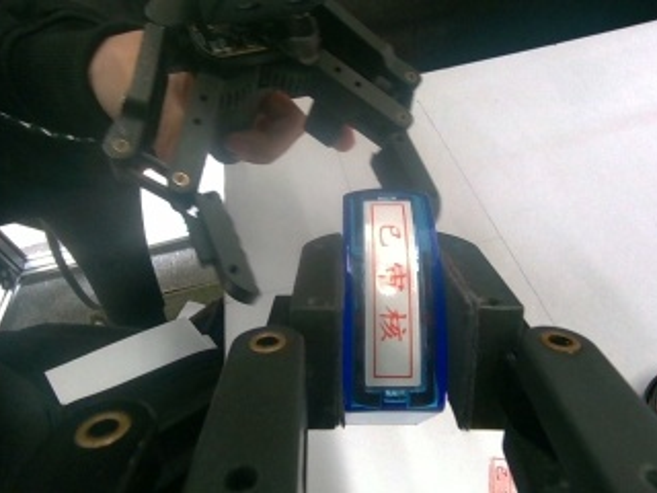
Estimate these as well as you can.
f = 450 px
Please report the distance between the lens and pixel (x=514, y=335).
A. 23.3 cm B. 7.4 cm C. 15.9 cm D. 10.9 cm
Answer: B
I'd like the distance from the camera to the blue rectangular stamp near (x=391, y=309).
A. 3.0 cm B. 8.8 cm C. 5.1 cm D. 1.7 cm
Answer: B
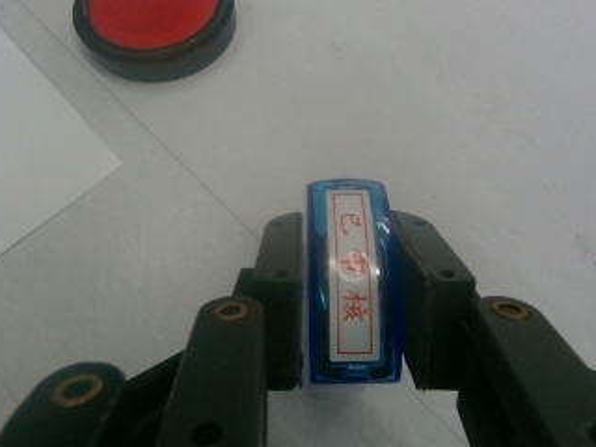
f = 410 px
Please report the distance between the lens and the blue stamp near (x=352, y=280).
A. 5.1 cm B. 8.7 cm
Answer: B
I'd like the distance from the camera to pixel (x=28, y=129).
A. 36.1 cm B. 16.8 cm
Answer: B
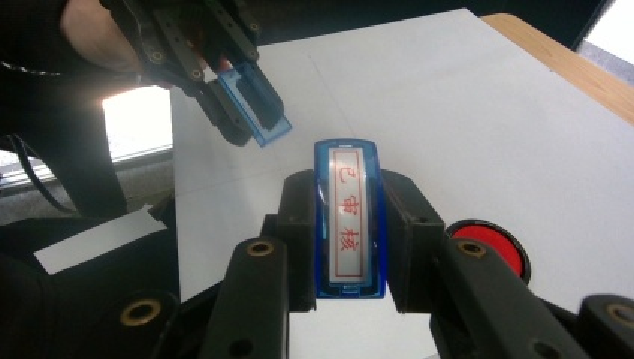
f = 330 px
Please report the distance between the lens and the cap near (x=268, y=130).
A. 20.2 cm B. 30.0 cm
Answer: A
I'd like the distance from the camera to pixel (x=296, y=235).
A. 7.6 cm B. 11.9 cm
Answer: A
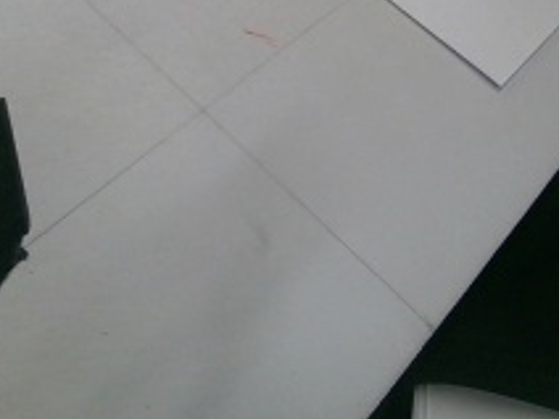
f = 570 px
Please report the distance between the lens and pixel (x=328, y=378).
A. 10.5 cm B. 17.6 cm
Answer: B
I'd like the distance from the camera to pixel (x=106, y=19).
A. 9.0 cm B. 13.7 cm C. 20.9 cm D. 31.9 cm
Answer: C
